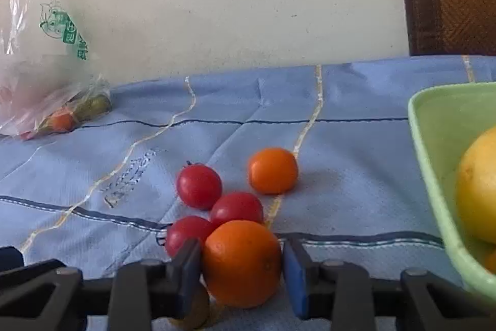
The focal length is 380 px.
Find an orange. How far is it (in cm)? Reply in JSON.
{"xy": [241, 254], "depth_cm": 13.4}
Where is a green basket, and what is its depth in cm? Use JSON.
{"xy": [451, 127], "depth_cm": 21.4}
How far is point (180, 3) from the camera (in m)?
0.441
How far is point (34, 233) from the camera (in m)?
0.255
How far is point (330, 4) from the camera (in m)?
0.381
